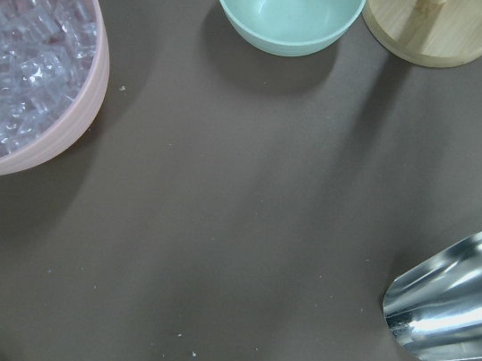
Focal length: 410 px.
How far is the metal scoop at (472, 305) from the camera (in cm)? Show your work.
Physical span ≈ 9.4 cm
Edges: (466, 238), (478, 358)
Span in pixels = √((478 - 466)² + (358 - 238)²) = 121 px
Distance = focal length · physical span / span in pixels = 410 · 9.4 / 121 = 31.9 cm
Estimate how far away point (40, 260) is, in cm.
35.4
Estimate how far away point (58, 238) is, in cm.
35.8
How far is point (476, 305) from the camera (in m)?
0.34
